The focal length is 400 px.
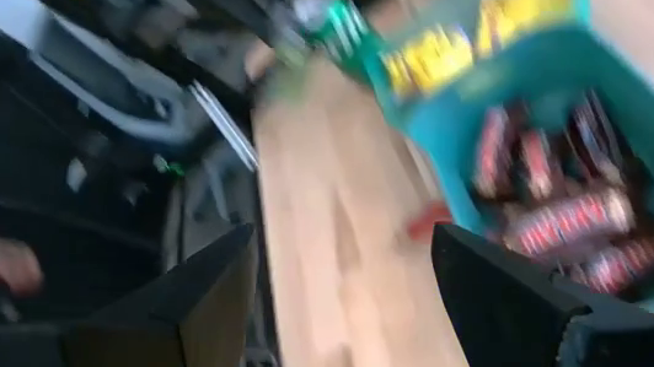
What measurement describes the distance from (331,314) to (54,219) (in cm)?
209.7

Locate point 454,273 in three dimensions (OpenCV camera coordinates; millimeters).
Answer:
(29, 21, 94)

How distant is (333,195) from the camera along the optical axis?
48.5 centimetres

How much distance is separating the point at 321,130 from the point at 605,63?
33.6 centimetres

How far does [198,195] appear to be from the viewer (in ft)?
7.897

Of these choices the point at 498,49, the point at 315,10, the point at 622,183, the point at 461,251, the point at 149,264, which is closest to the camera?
the point at 461,251

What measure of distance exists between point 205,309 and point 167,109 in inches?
76.00

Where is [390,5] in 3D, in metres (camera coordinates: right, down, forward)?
(0.088, -0.249, 0.551)

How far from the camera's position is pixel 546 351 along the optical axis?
6.4cm

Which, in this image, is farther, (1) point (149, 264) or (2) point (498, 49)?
(1) point (149, 264)

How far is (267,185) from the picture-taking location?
22.89 inches

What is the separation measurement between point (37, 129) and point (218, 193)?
101.9 cm

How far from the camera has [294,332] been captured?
17.50 inches

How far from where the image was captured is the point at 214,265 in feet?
0.254

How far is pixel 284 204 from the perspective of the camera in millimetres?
539

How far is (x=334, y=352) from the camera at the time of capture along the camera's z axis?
0.401 meters

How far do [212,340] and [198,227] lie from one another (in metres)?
2.327

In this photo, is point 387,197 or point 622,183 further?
point 387,197

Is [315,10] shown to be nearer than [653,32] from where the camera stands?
No

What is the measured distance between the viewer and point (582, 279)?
253 millimetres

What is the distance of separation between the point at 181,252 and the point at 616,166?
7.580 ft

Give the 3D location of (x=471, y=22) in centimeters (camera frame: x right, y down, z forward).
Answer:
(14.7, -16.4, 40.6)

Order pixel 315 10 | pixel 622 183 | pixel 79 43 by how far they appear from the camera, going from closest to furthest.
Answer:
pixel 622 183
pixel 315 10
pixel 79 43
